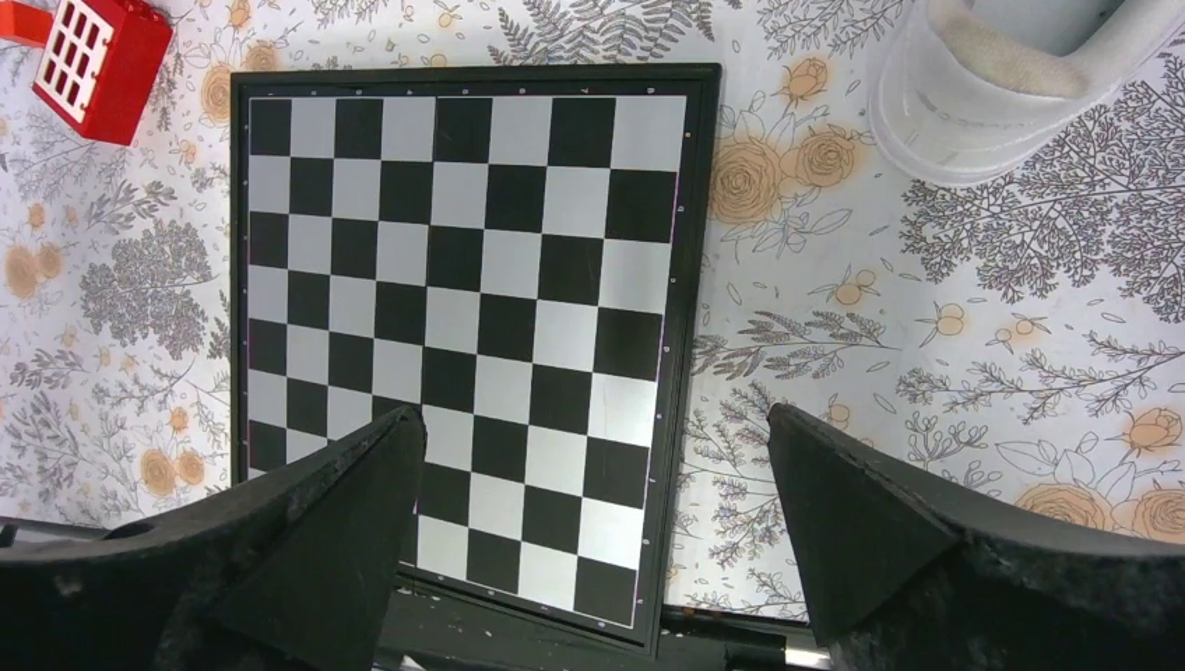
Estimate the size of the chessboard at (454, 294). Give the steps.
Real size ~ 30.7 cm
Opposite edges: (427, 580), (477, 68)
Size in the image = sqrt((477 - 427)**2 + (580 - 68)**2) = 514 px
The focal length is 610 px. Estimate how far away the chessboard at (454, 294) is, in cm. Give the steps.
Distance from the camera = focal length * real size / size in the image = 610 * 30.7 / 514 = 36.4 cm
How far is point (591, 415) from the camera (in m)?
0.33
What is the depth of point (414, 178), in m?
0.35
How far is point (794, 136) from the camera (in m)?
0.30
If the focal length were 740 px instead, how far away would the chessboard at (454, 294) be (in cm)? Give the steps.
Distance from the camera = focal length * real size / size in the image = 740 * 30.7 / 514 = 44.2 cm
